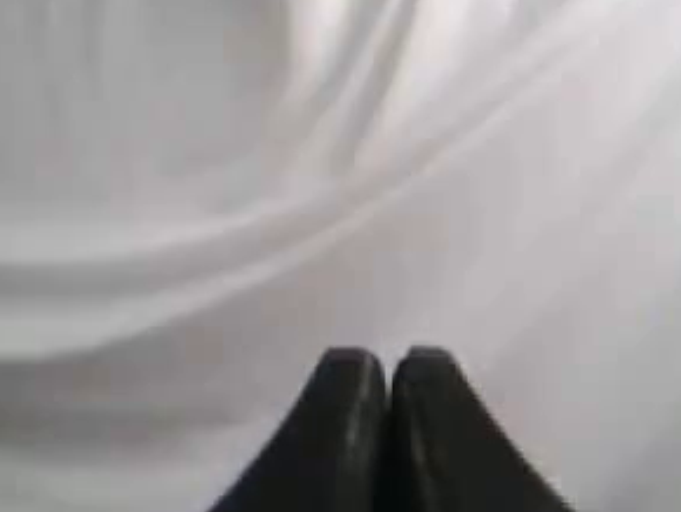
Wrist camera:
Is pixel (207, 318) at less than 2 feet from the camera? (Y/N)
N
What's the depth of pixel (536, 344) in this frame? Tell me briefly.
In camera coordinates, pixel (536, 344) has a depth of 4.0 feet.
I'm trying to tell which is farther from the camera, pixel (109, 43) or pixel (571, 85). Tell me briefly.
Depth comparison of pixel (109, 43) and pixel (571, 85): the farther is pixel (109, 43).
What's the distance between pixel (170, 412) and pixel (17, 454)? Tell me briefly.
The real-world distance between pixel (170, 412) and pixel (17, 454) is approximately 0.8 feet.
